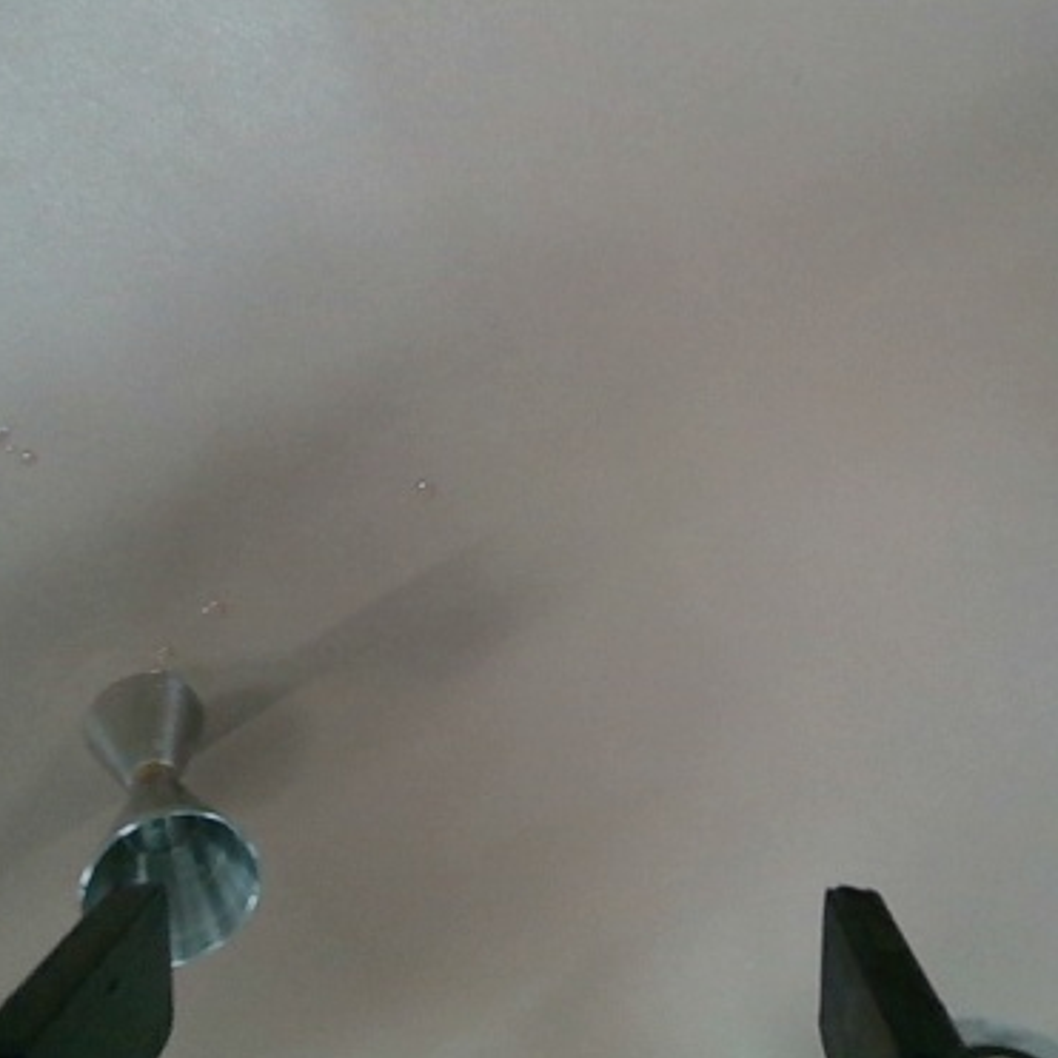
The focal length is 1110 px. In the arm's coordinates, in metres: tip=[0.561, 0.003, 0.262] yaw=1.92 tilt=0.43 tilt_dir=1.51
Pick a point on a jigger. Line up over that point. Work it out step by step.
Jigger: at (172, 825)
Spot straight below the gripper: (255, 490)
Offset right in the image ≈ -0.044 m
Offset up in the image ≈ -0.066 m
Image right, in the arm's axes = (cos(yaw), sin(yaw)) = (cos(1.92), sin(1.92)) = (-0.342, 0.940)
Image up, in the arm's axes = (-sin(yaw), cos(yaw)) = (-0.940, -0.342)
Move = offset right × image right + offset up × image up = -0.044 × (-0.342, 0.940) + (-0.066) × (-0.940, -0.342) = (0.077, -0.019) m
Target = tip + move = (0.561, 0.003) + (0.077, -0.019) = (0.638, -0.016) m
Distance to move = √(0.077² + (-0.019)²) = 0.079 m
Lined up to begin with (within 0.02 m)? 0.079 ≥ 0.02, so no
